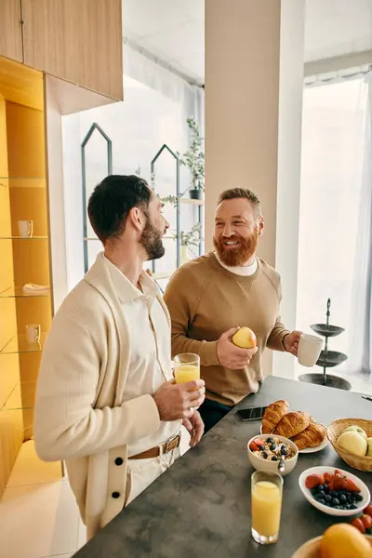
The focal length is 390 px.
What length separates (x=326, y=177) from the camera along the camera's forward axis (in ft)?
12.9

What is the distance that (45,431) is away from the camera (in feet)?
3.44

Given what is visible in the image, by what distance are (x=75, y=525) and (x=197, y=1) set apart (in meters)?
3.44

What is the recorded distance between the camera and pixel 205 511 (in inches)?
39.2

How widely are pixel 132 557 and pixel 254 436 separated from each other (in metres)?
0.56

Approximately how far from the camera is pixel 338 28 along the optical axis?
3160 millimetres

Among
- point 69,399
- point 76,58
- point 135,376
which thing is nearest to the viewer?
point 69,399

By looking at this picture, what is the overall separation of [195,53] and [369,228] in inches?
90.4

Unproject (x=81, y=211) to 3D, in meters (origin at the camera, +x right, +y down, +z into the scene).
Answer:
(-0.86, -0.55, 3.24)

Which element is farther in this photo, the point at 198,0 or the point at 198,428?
the point at 198,0

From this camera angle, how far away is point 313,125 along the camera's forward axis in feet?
12.8

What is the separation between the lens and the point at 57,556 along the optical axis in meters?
1.91

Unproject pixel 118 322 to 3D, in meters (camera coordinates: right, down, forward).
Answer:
(-0.20, 0.13, 1.19)

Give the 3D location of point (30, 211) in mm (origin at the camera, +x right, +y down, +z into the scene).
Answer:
(-1026, -444, 2602)

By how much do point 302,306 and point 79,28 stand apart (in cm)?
318

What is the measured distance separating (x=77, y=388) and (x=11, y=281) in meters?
1.79

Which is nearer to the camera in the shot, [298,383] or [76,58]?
[298,383]

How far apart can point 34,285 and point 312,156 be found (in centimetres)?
295

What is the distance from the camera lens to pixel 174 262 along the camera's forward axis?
4266mm

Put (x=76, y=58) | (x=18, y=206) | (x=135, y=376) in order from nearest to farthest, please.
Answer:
(x=135, y=376)
(x=76, y=58)
(x=18, y=206)

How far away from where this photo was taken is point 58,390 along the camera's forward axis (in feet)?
3.45

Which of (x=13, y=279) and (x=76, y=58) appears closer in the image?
(x=76, y=58)

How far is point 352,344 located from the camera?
3.95 metres
